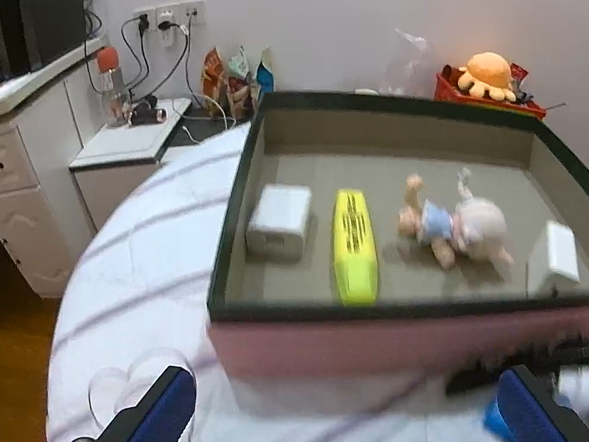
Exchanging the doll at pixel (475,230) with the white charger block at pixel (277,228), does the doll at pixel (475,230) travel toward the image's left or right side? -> left
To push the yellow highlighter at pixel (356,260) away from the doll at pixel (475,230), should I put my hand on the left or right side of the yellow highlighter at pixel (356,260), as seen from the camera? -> right
